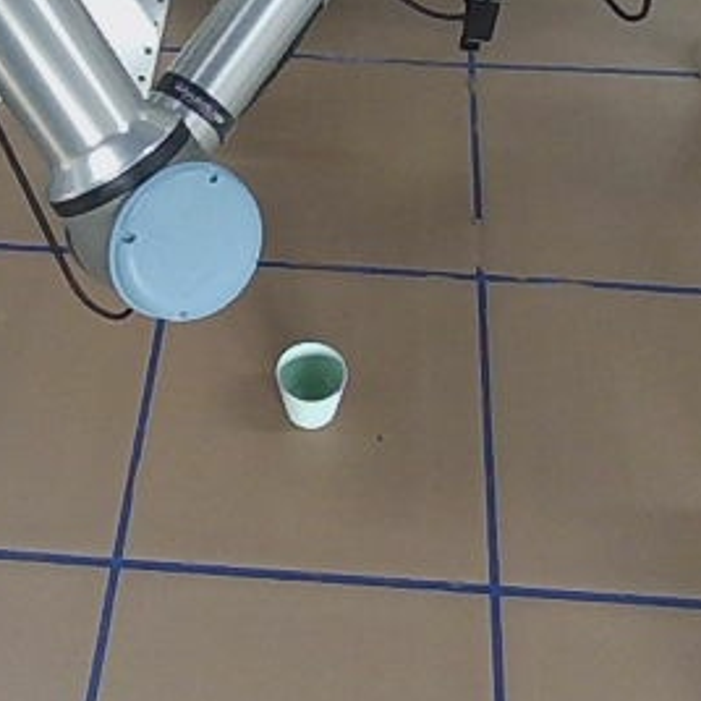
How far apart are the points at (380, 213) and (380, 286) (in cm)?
12.3
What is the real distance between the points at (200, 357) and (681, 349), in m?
0.587
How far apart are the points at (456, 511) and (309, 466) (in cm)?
16.8
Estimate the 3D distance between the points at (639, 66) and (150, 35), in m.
0.746
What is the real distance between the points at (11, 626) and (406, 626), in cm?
40.3
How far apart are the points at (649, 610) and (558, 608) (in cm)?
9.3
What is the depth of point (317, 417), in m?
1.102
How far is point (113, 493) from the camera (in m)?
1.068
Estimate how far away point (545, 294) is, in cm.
122.6
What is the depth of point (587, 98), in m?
1.423
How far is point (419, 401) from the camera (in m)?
1.136
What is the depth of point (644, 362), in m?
1.166
